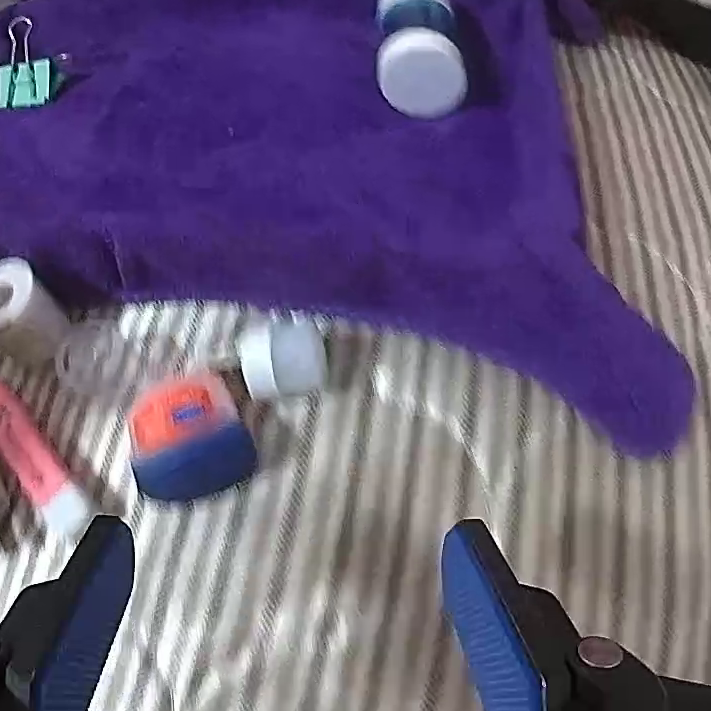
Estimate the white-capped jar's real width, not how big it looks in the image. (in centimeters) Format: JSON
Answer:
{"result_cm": 2.6}
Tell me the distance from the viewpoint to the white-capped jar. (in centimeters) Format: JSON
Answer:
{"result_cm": 17.9}
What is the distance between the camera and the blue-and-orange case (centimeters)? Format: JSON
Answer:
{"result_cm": 17.1}
